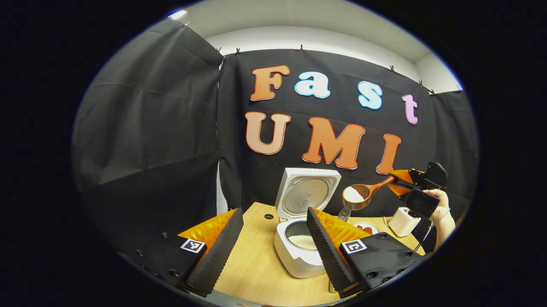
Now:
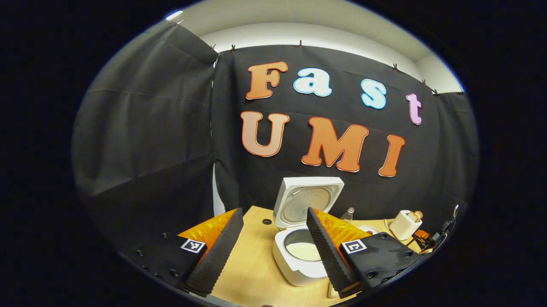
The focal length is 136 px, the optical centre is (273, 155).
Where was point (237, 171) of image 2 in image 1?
[240, 168]
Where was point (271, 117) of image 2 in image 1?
[273, 117]
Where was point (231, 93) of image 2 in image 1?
[236, 95]
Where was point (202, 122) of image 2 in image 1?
[208, 121]
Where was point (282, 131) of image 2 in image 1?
[284, 130]
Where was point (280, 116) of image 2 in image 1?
[282, 116]
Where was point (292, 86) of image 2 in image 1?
[293, 88]
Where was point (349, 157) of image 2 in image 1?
[347, 155]
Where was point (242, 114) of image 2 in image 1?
[247, 114]
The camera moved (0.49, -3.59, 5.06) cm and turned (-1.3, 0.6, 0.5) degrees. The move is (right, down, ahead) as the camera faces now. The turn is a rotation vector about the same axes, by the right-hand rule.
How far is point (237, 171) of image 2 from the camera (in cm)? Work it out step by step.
Same point in image 1: (240, 168)
Lens distortion: small
Without the rotation = (240, 168) rotated by (1.3, -0.6, -0.5) degrees = (239, 165)
Disparity in y = 165 - 171 = -6 px, too small to triangulate
Estimated depth ≈ 100.7 cm
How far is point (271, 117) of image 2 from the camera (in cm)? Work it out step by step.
Same point in image 1: (273, 117)
Lens distortion: too large to triangulate
Estimated depth ≈ 78.4 cm
